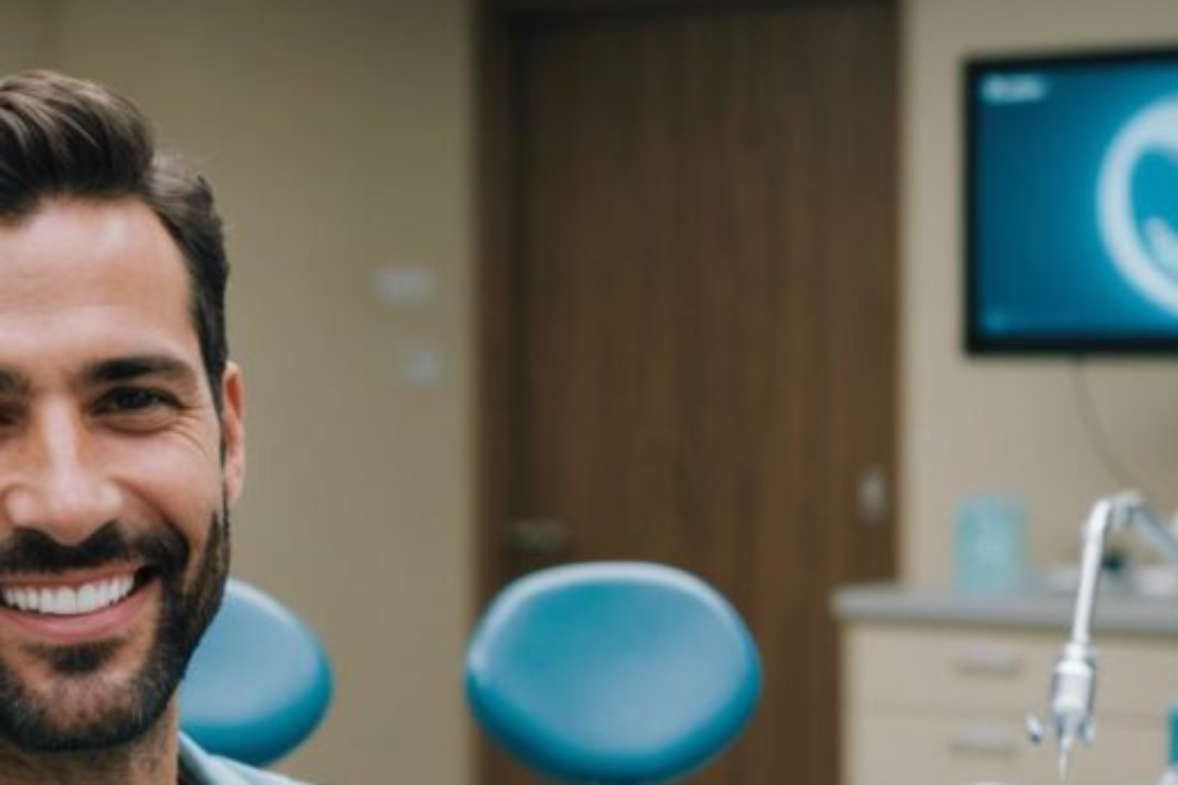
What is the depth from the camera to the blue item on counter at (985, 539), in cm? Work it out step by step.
Opposite edges: (989, 494), (989, 595)
Actual size across the line of sight ≈ 15.0 cm
Size in the image = 595 − 494 = 101 px
Focal length ≈ 2660 px
Distance from the camera = focal length × actual size / size in the image = 2660 × 15.0 / 101 = 395.0 cm
